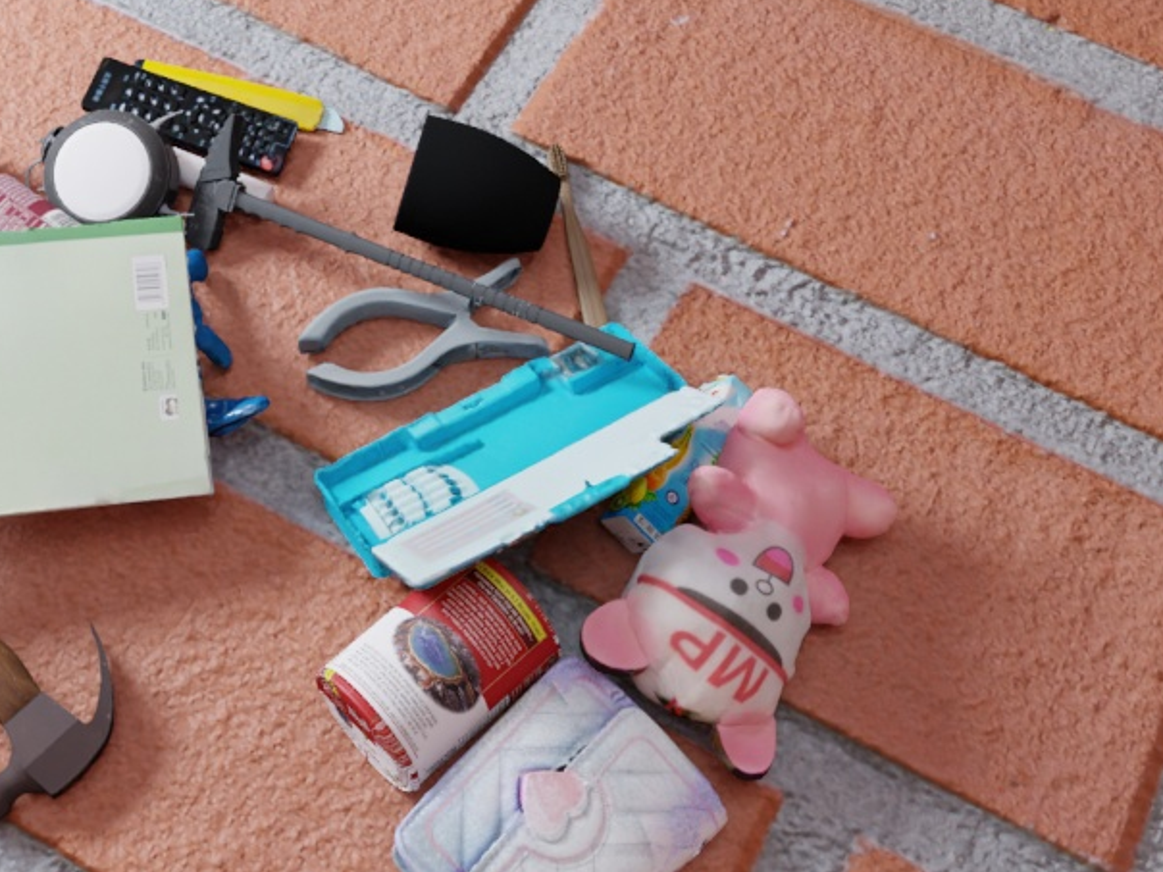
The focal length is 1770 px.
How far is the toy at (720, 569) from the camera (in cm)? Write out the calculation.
Edge pixels: (790, 396), (594, 666)
Actual size ≈ 19.7 cm
Size in pixels = √((790 − 594)² + (666 − 396)²) = 334 px
Distance from the camera = focal length × actual size ÷ size in pixels = 1770 × 19.7 ÷ 334 = 104.4 cm
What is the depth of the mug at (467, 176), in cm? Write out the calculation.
Edge pixels: (407, 175), (553, 218)
Actual size ≈ 10.5 cm
Size in pixels = √((553 − 407)² + (218 − 175)²) = 152 px
Distance from the camera = focal length × actual size ÷ size in pixels = 1770 × 10.5 ÷ 152 = 122.3 cm
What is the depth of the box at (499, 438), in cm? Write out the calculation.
Edge pixels: (365, 568), (727, 383)
Actual size ≈ 24.5 cm
Size in pixels = √((727 − 365)² + (568 − 383)²) = 407 px
Distance from the camera = focal length × actual size ÷ size in pixels = 1770 × 24.5 ÷ 407 = 106.5 cm
